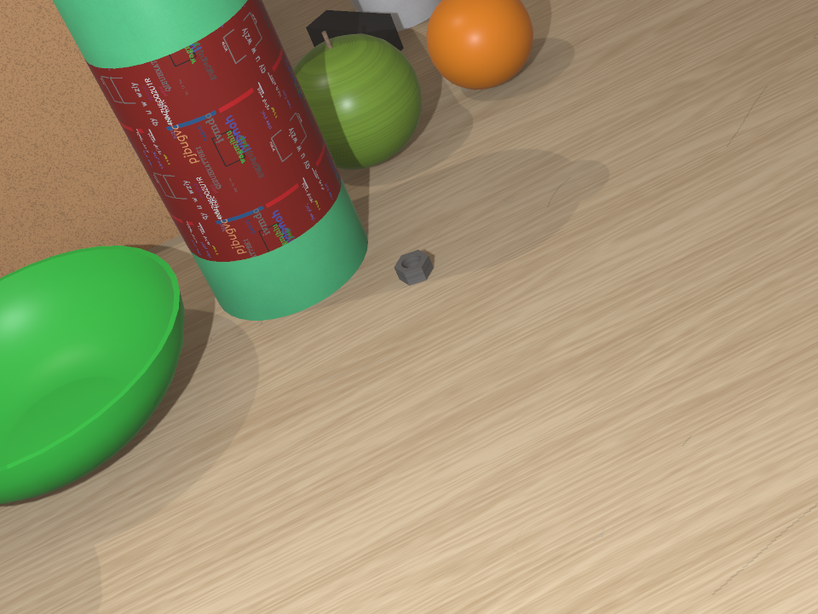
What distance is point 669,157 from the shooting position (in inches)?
27.38

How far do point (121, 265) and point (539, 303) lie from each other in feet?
0.741

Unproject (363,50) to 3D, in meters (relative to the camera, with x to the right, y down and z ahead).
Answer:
(-0.025, -0.141, 0.751)

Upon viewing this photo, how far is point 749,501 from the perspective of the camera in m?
0.508

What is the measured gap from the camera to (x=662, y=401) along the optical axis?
56.3 centimetres

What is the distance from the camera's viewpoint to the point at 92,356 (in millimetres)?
724

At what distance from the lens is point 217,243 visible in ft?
2.225

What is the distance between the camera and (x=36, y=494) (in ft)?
2.042

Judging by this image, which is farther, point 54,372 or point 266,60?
point 54,372

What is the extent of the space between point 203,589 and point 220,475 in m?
0.067

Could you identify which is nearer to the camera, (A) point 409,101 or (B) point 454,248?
(B) point 454,248

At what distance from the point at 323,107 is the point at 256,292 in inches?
4.62

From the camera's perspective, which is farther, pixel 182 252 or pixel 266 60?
pixel 182 252

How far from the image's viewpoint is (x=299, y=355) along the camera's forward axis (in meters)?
0.673

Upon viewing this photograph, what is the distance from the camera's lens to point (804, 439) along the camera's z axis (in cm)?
52.1

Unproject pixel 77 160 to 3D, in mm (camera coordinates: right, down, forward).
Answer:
(-186, -82, 764)

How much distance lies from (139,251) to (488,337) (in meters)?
0.193
